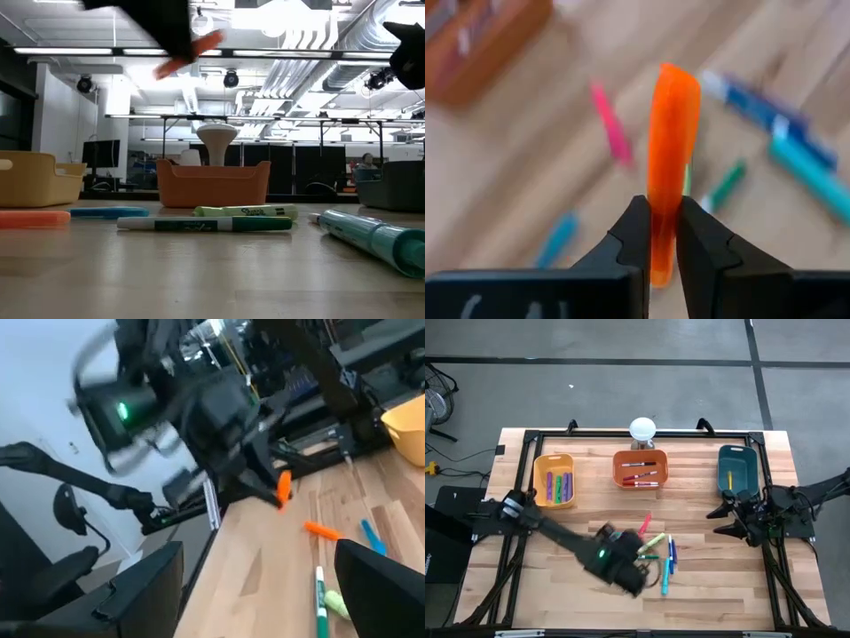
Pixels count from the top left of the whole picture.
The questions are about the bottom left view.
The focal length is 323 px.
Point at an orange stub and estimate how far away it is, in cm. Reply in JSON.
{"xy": [284, 484], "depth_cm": 34.6}
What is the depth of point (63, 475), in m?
0.832
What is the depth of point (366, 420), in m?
0.673
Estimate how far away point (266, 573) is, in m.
0.507
